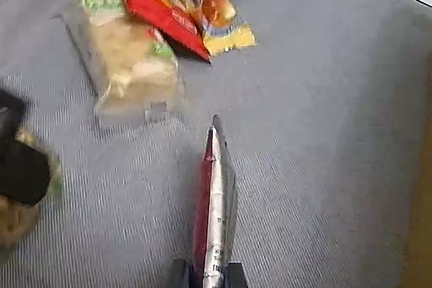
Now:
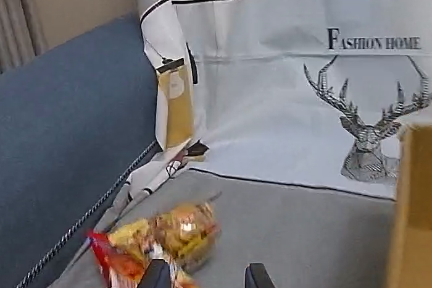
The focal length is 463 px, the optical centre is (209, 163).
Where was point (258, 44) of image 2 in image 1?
out of view
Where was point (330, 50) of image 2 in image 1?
out of view
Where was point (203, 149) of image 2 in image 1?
out of view
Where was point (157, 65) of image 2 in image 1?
out of view
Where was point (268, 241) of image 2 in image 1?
out of view
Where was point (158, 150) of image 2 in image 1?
out of view
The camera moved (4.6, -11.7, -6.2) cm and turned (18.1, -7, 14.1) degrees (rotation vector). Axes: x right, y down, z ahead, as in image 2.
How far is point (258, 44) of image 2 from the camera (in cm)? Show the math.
In image 1: out of view, so can't triangulate
Depth ~ 62.5 cm
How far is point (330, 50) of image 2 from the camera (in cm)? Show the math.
In image 1: out of view, so can't triangulate
Depth ~ 59.1 cm
